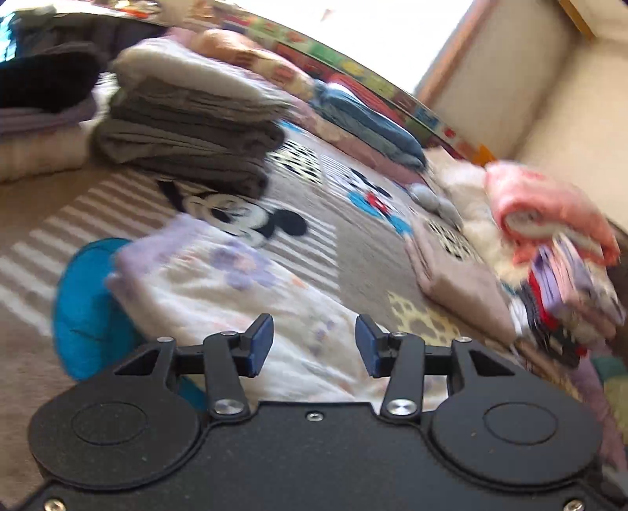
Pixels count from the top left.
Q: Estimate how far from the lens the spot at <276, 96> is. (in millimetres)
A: 343
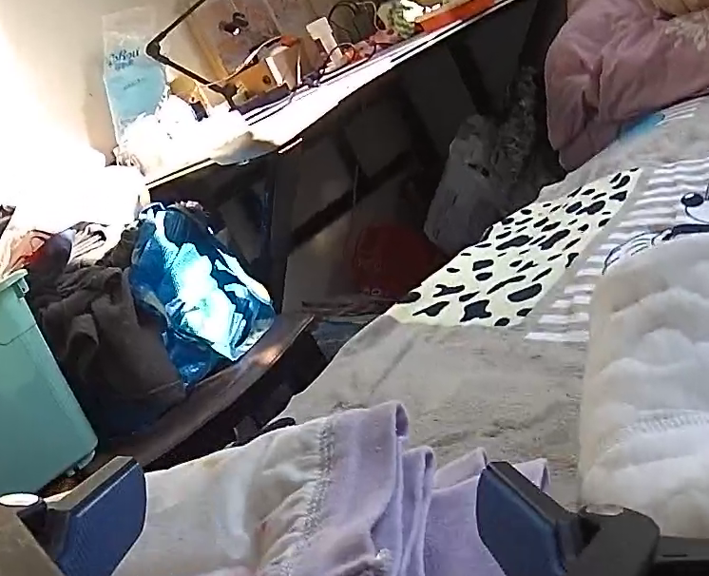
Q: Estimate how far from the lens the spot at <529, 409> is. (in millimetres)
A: 467
